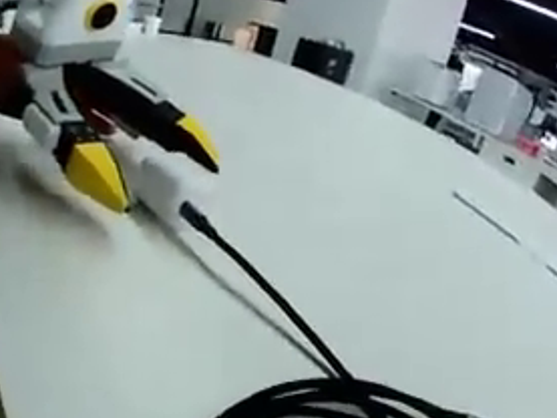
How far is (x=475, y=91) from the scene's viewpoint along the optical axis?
94.87 inches

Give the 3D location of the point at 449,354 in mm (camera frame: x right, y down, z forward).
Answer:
(107, 83, 234)

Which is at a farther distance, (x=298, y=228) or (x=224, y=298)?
(x=298, y=228)

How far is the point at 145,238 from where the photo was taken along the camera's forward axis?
24.6 centimetres

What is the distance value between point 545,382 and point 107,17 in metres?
0.397

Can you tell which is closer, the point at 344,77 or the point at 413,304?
the point at 413,304

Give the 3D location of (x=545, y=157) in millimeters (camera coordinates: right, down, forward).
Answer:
(2169, -525, 2951)

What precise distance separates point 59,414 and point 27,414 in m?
0.012

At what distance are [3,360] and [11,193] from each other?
0.153 m

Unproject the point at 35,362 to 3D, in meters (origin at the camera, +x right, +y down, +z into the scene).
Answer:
(-0.096, 0.058, 0.140)

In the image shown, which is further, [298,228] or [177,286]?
[298,228]

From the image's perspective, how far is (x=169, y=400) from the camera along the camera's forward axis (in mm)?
147

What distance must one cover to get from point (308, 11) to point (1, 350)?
3.565 m

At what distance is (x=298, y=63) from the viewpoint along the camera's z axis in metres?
3.095

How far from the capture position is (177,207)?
0.259m

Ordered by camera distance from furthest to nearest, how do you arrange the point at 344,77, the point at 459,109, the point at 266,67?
1. the point at 344,77
2. the point at 459,109
3. the point at 266,67

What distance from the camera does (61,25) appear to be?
23.7 cm

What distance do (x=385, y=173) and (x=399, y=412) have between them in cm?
41.8

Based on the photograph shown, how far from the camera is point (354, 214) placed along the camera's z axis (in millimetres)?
386

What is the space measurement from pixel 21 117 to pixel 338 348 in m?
0.276

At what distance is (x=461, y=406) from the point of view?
0.641ft

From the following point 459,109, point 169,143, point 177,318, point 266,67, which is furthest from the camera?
point 459,109

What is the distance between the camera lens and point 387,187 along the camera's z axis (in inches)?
19.56
